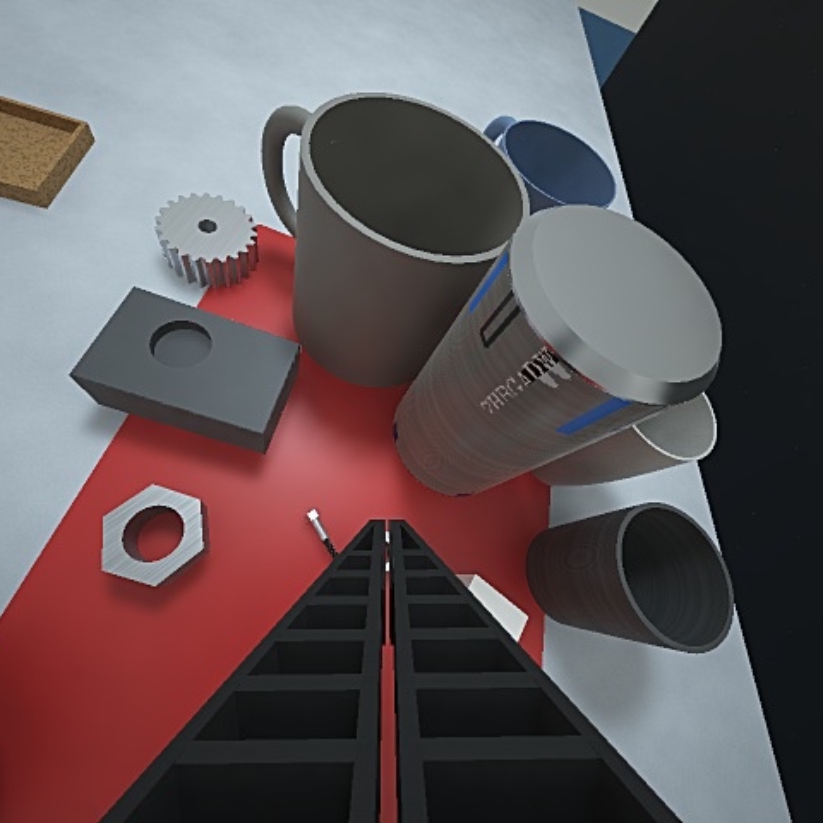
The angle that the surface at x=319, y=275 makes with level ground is 90°.
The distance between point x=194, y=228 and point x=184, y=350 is 7.4 cm.
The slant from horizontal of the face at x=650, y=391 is 45°.
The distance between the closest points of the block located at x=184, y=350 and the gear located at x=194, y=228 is 3.0 cm.
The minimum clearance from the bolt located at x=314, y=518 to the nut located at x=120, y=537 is 3.9 cm.
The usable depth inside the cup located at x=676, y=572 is 5.4 cm.
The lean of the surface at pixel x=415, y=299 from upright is 0°.
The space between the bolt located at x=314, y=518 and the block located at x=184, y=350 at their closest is 3.4 cm.
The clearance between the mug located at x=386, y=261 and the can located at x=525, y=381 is 0.5 cm.
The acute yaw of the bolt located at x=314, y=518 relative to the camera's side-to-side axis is 55°.
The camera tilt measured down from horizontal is 60°.
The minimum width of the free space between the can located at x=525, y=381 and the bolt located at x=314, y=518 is 4.7 cm.
